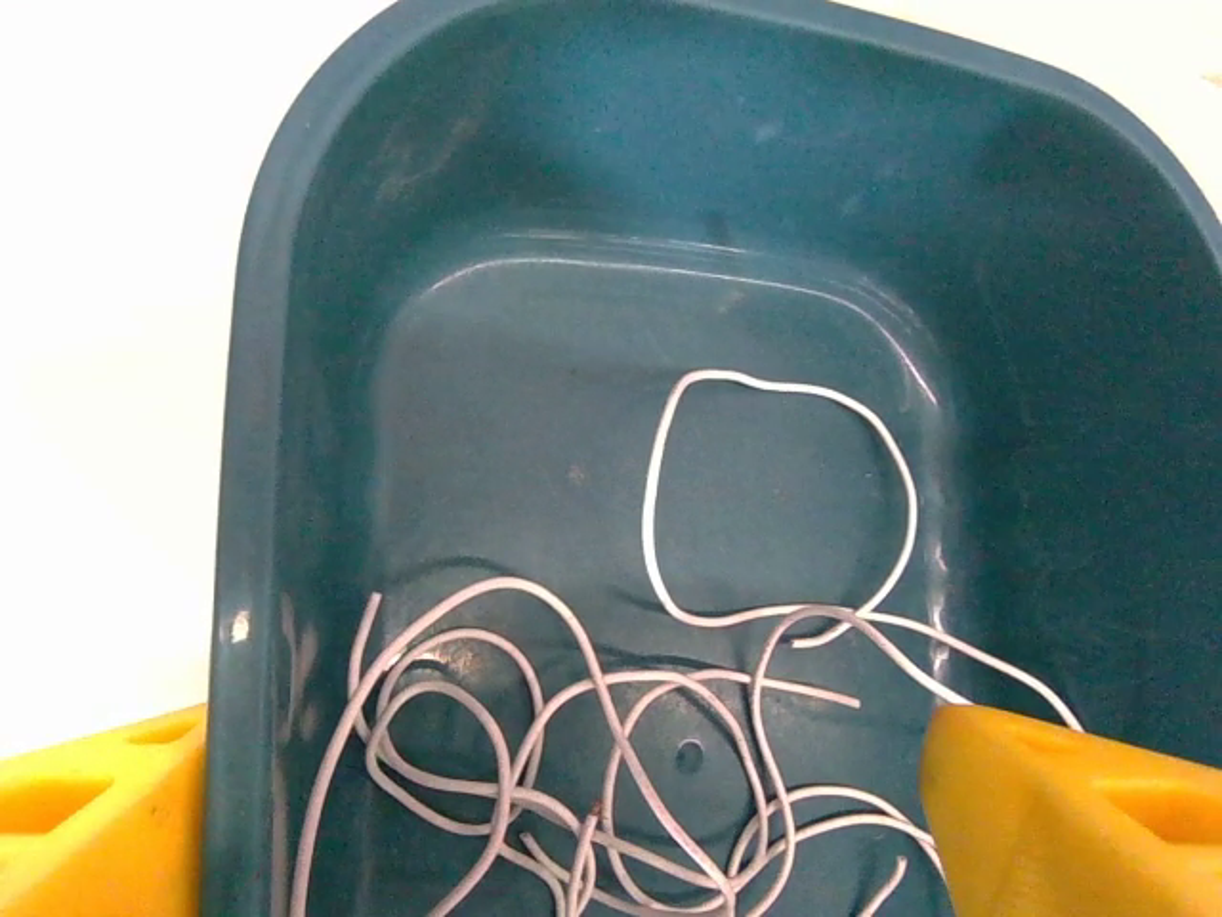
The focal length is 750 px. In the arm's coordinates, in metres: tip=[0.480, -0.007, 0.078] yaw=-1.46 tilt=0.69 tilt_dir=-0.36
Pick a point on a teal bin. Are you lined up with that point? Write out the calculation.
Teal bin: pixel (527, 211)
Spot straight below the gripper: (498, 678)
Gap right in the image ≈ 0.002 m
Gap up in the image ≈ 0.095 m
Image right, in the arm's axes = (cos(yaw), sin(yaw)) = (cos(-1.46), sin(-1.46)) = (0.111, -0.994)
Image up, in the arm's axes = (-sin(yaw), cos(yaw)) = (0.994, 0.111)
Move = gap right * image right + gap up * image up = 0.002 * (0.111, -0.994) + 0.095 * (0.994, 0.111) = (0.095, 0.009) m
Goal = tip + move = (0.480, -0.007) + (0.095, 0.009) = (0.575, 0.002) m
Length of the move = sqrt(0.095^2 + 0.009^2) = 0.095 m
Lined up (within 0.02 m)? 0.095 >= 0.02, so no
